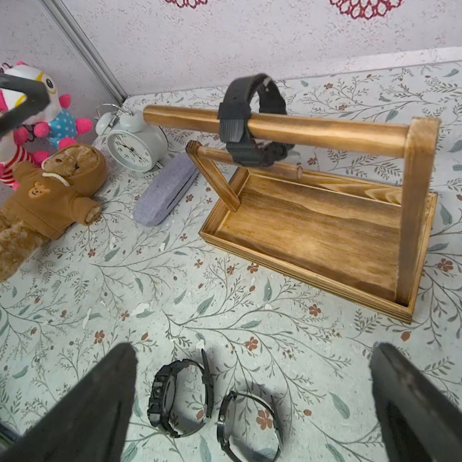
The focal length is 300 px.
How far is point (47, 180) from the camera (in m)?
0.592
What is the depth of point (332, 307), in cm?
36.3
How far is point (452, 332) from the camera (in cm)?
31.1
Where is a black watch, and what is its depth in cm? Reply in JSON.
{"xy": [253, 156], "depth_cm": 23.8}
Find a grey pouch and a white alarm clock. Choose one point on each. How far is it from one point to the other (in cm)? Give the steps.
Grey pouch: at (164, 193), depth: about 53.8 cm
White alarm clock: at (134, 141), depth: about 57.9 cm
Difference across the image: about 11.7 cm
Depth difference = 57.9 - 53.8 = 4.1 cm
Distance = sqrt(difference across the image^2 + depth difference^2) = sqrt(11.7^2 + 4.1^2) = 12.4 cm
